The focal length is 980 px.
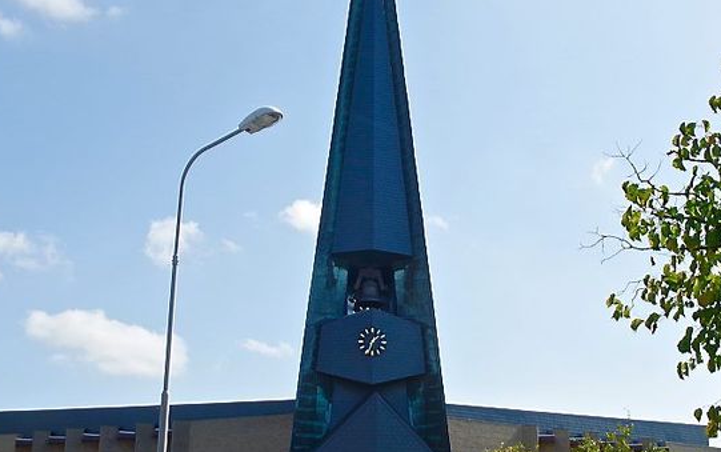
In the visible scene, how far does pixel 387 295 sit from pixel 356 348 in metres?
5.35

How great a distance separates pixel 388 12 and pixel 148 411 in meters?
26.7

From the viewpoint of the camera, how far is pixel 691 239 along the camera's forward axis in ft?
26.6

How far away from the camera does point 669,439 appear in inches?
2415

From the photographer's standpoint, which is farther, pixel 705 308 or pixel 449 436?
pixel 449 436

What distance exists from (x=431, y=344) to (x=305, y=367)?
21.1 feet

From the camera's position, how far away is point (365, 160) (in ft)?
172

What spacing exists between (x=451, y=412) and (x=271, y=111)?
43172 millimetres

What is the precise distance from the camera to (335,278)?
51823 mm

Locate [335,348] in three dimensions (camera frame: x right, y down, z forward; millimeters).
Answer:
(-1220, 5985, 47836)

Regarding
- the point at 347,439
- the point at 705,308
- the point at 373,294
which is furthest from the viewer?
the point at 373,294

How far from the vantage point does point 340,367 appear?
1861 inches

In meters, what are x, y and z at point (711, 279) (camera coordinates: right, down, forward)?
(2.86, 0.43, 7.90)

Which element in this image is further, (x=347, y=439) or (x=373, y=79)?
(x=373, y=79)

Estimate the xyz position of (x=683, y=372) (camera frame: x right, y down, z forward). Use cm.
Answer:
(266, 121, 795)

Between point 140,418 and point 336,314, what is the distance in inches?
563

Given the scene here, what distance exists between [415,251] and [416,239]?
68 cm

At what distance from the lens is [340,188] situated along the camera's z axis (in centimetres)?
5251

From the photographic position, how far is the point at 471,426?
50.0 m

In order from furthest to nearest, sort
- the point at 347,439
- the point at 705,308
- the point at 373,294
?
the point at 373,294
the point at 347,439
the point at 705,308

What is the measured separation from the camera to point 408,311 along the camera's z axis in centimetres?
5112

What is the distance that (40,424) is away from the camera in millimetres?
58975

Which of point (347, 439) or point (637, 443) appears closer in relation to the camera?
point (347, 439)
